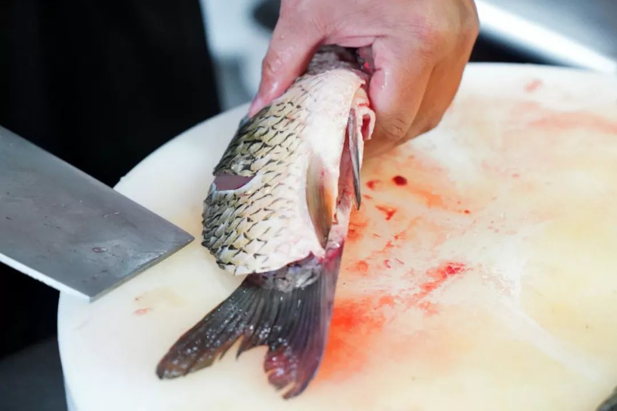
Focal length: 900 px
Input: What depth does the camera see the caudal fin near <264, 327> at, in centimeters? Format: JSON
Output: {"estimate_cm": 38.6}
